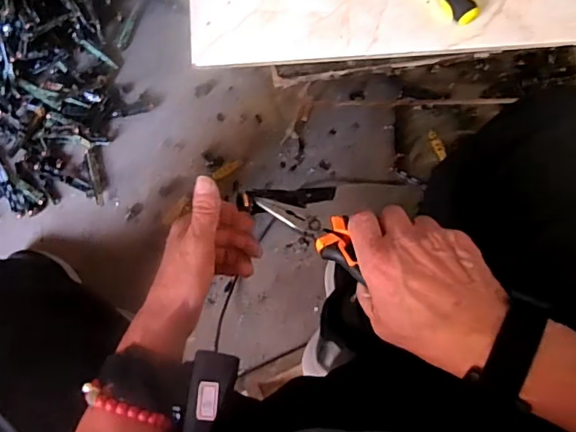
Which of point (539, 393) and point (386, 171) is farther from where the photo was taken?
point (386, 171)

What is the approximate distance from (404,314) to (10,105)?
0.755m

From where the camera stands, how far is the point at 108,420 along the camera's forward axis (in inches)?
13.88

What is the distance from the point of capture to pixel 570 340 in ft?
1.097

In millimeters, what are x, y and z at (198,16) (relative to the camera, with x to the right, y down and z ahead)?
(-81, -182, 427)

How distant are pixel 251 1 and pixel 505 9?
9.09 inches

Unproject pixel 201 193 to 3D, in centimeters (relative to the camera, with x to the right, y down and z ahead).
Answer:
(-7.2, -2.0, 41.0)

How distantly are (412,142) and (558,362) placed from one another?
59.3cm

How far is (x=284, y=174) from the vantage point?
2.837 feet

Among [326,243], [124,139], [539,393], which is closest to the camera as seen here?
[539,393]

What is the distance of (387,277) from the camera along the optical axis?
37.0 cm

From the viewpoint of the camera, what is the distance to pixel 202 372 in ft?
1.262

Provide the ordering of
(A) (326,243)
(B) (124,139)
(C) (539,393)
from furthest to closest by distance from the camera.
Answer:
(B) (124,139) > (A) (326,243) > (C) (539,393)

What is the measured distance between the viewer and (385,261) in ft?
1.221

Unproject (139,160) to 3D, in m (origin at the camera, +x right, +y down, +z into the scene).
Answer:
(-0.261, -0.099, 0.844)

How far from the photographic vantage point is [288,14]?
1.434 feet

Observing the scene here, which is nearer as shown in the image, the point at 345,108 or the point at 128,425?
the point at 128,425

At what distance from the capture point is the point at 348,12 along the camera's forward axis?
0.445 m

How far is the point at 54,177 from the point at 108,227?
0.126m

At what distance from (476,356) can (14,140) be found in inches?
30.85

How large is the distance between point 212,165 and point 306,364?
1.104 feet

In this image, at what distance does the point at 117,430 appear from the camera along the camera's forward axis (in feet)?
1.160

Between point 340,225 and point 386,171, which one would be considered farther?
point 386,171
